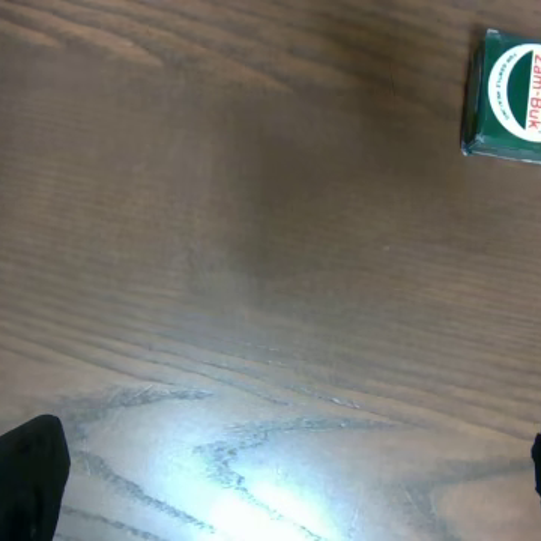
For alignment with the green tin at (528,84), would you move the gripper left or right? right
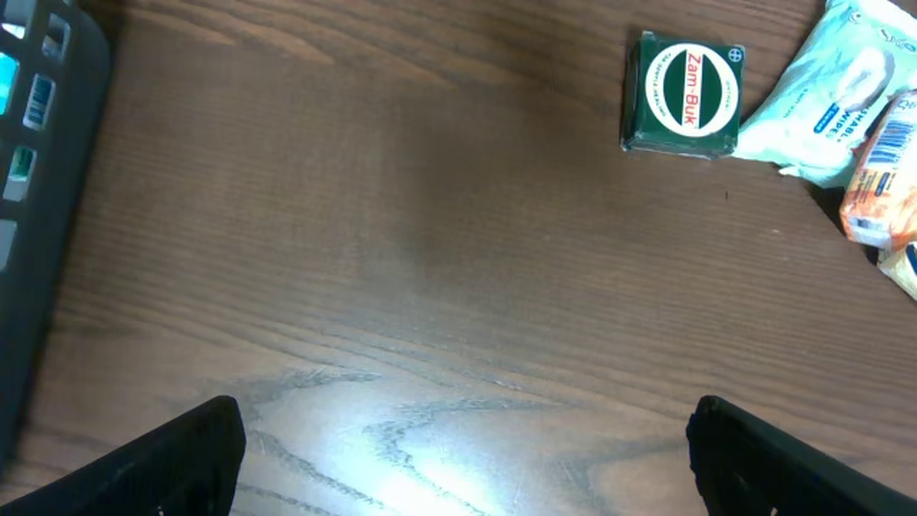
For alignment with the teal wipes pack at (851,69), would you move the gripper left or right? right
